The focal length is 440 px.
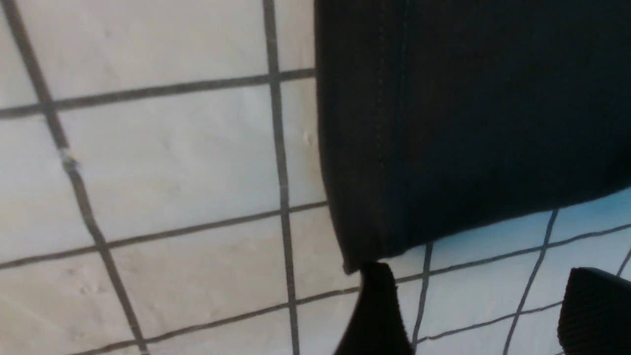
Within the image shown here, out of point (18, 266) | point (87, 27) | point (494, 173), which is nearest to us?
point (87, 27)

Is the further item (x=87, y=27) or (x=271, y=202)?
(x=271, y=202)

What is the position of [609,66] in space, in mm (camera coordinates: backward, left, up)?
(-123, -81, 32)

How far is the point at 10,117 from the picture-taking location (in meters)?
0.09

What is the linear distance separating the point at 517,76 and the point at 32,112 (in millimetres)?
114

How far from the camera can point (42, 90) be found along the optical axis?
9.0cm

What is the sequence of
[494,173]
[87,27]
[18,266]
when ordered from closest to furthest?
1. [87,27]
2. [18,266]
3. [494,173]

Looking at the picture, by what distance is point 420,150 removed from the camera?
0.397 ft

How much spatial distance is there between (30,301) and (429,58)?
4.74 inches

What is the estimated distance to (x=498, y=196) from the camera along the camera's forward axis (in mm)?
139

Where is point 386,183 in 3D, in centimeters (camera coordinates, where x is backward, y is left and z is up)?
(-12.3, -1.9, 0.0)

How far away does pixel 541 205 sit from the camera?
0.15 m

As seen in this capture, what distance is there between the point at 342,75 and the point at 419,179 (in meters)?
0.04

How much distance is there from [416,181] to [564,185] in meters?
0.06

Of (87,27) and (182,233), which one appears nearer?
(87,27)

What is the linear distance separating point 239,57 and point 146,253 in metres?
0.06

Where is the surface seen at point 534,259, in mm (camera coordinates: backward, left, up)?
(-168, -81, -29)

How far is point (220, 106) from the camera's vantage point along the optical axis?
0.10 metres

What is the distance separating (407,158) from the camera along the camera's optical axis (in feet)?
0.40

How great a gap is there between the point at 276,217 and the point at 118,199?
0.04 metres

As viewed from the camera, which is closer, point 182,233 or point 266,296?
point 182,233

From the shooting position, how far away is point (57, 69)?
8.9cm

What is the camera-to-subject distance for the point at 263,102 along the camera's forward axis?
0.341ft
